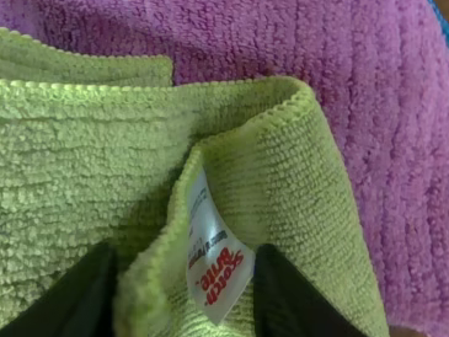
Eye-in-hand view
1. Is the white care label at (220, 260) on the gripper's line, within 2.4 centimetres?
yes
